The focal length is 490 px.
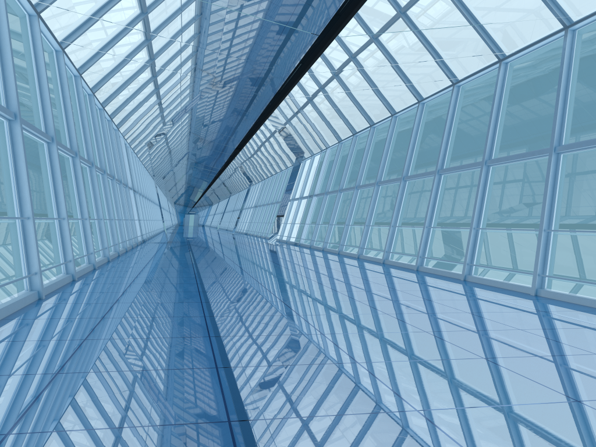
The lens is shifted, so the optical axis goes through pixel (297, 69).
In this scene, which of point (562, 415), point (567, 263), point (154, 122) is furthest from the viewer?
point (567, 263)

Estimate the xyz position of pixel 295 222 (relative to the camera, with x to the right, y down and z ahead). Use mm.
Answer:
(-95, 7124, 23081)

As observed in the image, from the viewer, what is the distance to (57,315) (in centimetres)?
500

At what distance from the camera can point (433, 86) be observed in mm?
12470

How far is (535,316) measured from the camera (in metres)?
5.59

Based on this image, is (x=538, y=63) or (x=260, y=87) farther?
(x=538, y=63)

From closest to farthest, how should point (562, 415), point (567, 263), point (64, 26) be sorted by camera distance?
1. point (562, 415)
2. point (64, 26)
3. point (567, 263)

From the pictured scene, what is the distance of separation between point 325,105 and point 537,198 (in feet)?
114

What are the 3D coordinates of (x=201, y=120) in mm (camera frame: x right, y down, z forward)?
(-2906, 1507, 14775)

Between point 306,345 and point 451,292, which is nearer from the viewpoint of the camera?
point 306,345

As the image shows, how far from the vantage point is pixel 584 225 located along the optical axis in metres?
41.0

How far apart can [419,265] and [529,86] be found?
38051 mm

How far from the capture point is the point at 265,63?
345 inches

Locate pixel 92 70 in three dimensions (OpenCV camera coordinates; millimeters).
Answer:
(-4952, 5, 11893)

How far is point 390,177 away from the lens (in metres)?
34.3

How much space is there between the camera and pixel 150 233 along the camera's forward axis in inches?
850

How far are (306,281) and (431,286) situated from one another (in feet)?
6.84

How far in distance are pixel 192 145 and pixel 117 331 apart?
52.1 feet

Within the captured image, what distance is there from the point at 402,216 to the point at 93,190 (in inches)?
981

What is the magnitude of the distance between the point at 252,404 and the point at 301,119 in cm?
1125

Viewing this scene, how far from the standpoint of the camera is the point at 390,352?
12.7 feet

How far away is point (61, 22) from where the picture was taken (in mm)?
9113

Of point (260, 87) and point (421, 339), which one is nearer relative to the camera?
point (421, 339)
